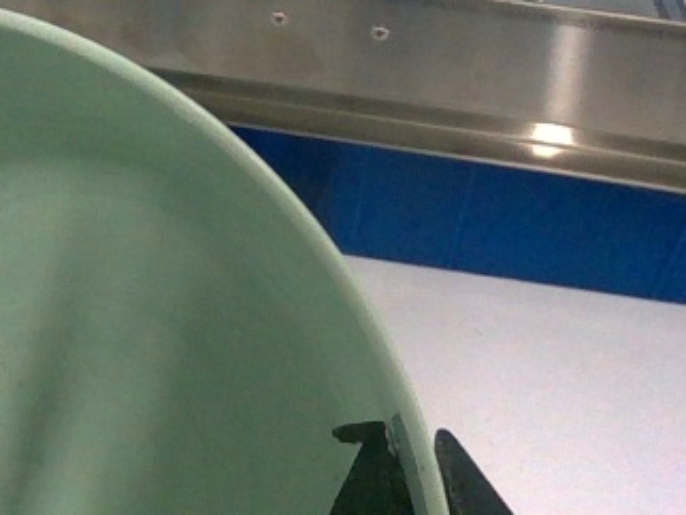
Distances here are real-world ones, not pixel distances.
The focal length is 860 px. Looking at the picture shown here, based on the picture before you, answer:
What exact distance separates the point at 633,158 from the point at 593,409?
147 mm

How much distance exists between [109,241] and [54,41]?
47 millimetres

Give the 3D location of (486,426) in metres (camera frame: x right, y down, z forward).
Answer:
(0.080, 0.096, 0.483)

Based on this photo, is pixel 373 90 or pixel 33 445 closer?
pixel 33 445

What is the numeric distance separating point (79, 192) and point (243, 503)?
0.158 ft

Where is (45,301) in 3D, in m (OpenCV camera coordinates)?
(-0.043, 0.006, 0.124)

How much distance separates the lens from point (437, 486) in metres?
0.081

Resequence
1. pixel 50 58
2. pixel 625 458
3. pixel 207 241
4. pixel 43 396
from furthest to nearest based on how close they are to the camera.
pixel 625 458 > pixel 43 396 > pixel 207 241 > pixel 50 58

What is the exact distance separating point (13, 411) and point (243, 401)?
39 millimetres

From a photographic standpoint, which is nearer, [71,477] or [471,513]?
[471,513]

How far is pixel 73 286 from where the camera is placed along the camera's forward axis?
0.123 metres

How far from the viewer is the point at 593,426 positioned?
488 millimetres

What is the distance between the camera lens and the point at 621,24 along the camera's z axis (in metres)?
0.434

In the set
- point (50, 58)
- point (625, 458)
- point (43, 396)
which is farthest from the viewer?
point (625, 458)

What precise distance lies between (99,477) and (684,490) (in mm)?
411

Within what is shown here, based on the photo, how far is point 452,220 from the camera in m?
0.804

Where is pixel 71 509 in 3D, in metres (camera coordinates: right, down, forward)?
(-0.041, 0.038, 0.128)

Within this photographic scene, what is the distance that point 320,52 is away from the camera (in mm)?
483

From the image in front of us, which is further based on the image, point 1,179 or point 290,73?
point 290,73

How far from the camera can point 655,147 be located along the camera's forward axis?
491 millimetres

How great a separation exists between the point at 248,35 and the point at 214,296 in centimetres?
39.3

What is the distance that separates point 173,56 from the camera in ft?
1.636

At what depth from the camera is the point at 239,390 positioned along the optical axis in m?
0.117
